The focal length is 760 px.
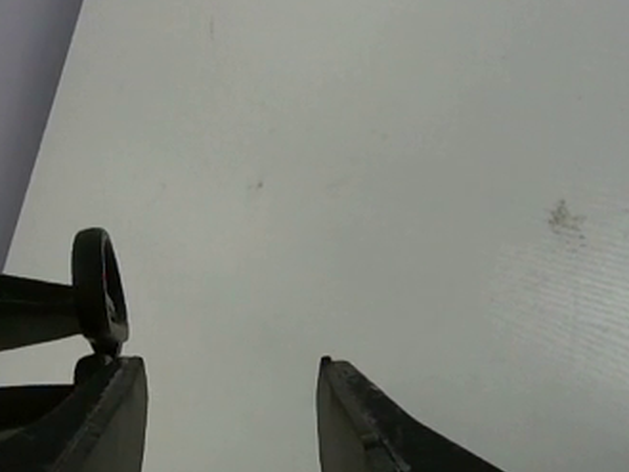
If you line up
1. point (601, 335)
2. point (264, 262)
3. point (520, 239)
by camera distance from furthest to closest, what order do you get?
1. point (264, 262)
2. point (520, 239)
3. point (601, 335)

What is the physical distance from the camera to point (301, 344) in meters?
0.427

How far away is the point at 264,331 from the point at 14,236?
33.0cm

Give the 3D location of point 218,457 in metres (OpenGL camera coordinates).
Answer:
(-0.058, -0.135, -0.450)

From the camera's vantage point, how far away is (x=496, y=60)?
0.385 m

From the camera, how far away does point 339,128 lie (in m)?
0.441

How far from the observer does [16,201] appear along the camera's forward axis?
69.1 centimetres

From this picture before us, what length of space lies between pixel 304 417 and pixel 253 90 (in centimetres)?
21.2

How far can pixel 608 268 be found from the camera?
1.087 feet

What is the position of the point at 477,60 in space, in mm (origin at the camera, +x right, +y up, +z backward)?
(80, 88, -393)

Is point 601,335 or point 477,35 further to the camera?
point 477,35

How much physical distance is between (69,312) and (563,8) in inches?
11.60

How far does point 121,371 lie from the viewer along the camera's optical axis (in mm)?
128

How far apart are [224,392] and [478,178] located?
19.9 cm

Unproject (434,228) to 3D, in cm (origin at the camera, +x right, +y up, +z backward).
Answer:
(5.9, 0.4, -38.8)

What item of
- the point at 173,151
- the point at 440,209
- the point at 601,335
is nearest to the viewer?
the point at 601,335

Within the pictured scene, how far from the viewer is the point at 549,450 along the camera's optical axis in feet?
1.085

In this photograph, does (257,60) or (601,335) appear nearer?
(601,335)

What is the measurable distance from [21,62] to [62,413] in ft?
2.065

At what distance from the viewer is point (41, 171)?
2.134ft

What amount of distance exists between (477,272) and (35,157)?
0.481m

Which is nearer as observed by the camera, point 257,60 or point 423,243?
point 423,243

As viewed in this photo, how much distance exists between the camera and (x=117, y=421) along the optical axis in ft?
0.355
